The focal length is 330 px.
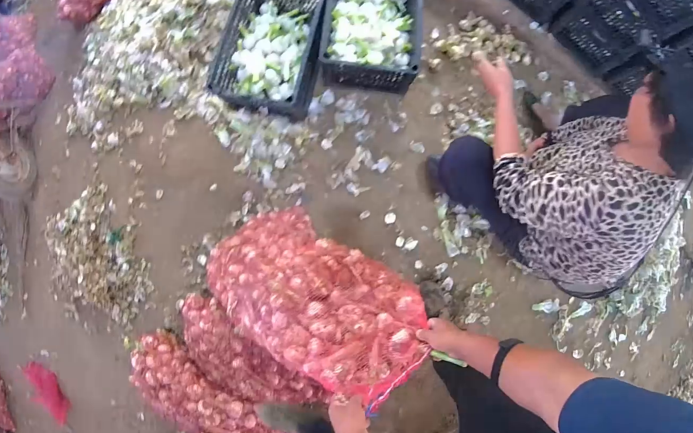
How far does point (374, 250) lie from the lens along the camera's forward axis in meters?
1.131

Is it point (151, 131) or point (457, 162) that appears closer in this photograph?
point (457, 162)

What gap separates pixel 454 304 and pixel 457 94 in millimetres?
785

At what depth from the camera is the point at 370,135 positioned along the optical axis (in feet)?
3.639

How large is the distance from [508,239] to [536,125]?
1.941 feet

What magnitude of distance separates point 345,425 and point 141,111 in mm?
1308

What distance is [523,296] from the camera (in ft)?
3.823

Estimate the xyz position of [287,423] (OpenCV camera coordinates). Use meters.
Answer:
(-0.165, 0.620, 0.822)

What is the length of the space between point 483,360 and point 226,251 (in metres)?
0.757

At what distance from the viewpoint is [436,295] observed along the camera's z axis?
3.646 feet

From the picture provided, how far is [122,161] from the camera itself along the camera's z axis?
111.0 cm

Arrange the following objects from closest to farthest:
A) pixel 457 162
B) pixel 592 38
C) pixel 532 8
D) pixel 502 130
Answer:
pixel 502 130
pixel 457 162
pixel 592 38
pixel 532 8

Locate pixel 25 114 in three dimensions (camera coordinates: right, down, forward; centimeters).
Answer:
(-169.4, -51.7, 102.0)

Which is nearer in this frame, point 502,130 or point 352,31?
point 502,130

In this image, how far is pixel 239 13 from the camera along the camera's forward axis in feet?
3.009

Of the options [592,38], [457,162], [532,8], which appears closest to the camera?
[457,162]

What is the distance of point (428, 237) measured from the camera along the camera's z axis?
3.721ft

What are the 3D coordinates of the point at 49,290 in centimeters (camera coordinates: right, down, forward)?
(-143.6, 39.0, 106.7)

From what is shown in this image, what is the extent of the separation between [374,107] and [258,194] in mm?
510

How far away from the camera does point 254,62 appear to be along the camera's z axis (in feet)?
3.220

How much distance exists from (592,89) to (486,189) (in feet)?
2.901

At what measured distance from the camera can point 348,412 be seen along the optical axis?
512mm
